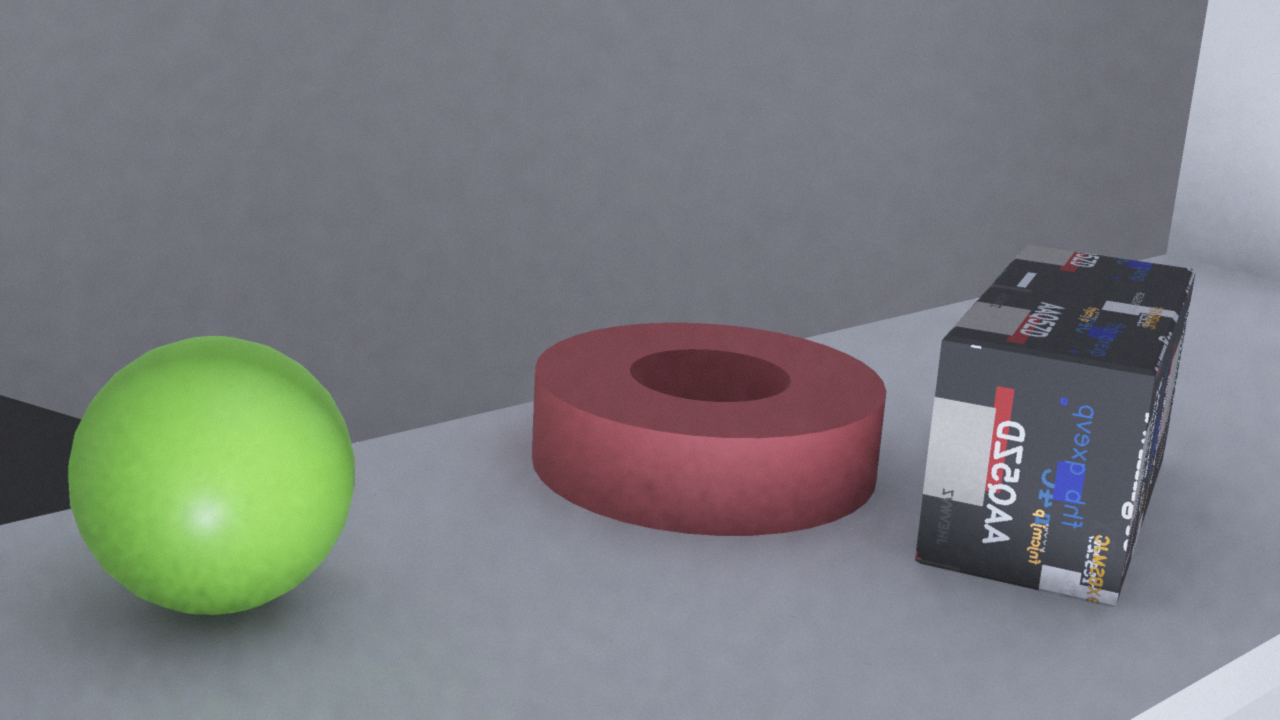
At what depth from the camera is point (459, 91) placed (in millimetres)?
3159

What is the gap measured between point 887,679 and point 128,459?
0.382ft

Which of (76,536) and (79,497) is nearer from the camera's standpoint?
(79,497)

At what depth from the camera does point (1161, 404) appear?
28.3 cm

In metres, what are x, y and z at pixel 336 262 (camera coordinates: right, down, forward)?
(-0.668, -0.214, 3.430)

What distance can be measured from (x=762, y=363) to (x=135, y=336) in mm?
3698

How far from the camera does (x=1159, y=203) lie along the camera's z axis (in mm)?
2548

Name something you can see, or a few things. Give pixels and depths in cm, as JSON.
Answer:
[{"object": "box", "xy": [1053, 422], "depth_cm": 25.8}]

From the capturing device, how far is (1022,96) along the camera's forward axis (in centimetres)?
261.2

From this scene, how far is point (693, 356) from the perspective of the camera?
1.064ft

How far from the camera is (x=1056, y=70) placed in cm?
257.5

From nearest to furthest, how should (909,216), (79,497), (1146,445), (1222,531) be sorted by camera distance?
(79,497), (1146,445), (1222,531), (909,216)

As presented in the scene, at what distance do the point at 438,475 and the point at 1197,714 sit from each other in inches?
5.61

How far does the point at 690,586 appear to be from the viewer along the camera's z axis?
0.860 ft

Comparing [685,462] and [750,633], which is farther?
[685,462]

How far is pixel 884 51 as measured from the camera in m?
2.708

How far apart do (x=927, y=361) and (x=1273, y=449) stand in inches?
3.30

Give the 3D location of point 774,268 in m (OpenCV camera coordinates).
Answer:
(0.252, -0.171, 2.916)
